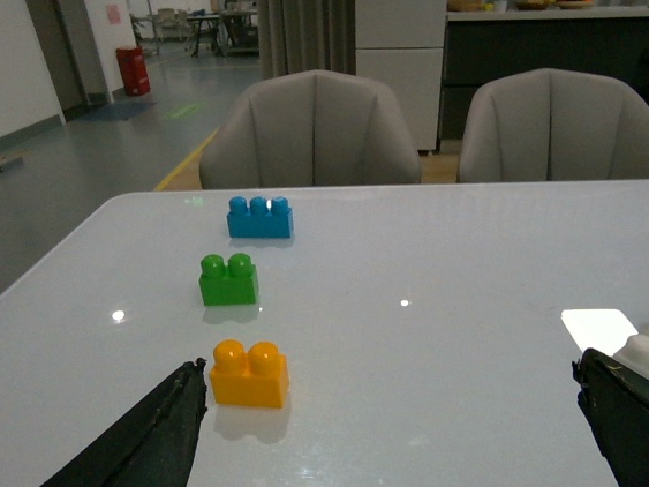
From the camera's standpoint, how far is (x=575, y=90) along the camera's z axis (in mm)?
996

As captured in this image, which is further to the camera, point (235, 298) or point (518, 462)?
point (235, 298)

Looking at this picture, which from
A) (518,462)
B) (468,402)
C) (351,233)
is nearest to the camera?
(518,462)

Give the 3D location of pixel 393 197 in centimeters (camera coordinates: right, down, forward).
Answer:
(12.7, -8.3, 84.3)

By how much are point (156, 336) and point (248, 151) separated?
0.611 m

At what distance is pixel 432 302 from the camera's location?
0.548m

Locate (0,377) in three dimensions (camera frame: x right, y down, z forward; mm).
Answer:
(-335, 139, 477)

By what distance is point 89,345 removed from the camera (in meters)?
0.514

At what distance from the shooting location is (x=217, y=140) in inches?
40.93

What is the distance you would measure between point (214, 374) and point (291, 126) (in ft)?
2.405

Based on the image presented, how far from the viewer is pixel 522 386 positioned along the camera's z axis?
42.1cm

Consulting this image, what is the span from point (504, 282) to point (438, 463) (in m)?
0.291

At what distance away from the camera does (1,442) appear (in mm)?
404

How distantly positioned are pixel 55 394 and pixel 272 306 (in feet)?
0.783

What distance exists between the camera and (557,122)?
101.0 cm

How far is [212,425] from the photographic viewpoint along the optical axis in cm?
40.3

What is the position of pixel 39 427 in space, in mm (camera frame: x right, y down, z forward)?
(-258, 167, 416)

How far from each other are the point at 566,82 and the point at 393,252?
2.164 ft

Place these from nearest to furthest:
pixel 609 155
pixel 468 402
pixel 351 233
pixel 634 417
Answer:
pixel 634 417 < pixel 468 402 < pixel 351 233 < pixel 609 155

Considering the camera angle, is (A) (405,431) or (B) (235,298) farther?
(B) (235,298)

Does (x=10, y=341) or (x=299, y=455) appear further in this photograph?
(x=10, y=341)

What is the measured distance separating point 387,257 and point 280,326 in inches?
7.99

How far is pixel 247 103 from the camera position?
1.047 metres
